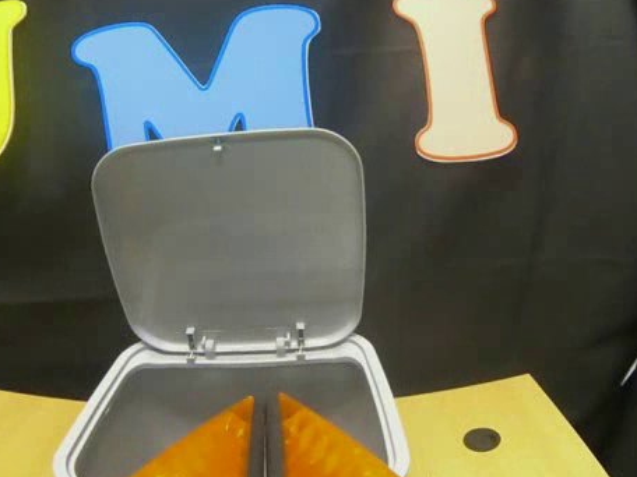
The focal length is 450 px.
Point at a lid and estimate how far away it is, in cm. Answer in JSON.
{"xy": [229, 211], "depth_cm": 31.9}
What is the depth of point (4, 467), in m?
0.45
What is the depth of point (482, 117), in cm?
59.6
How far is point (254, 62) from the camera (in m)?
0.57
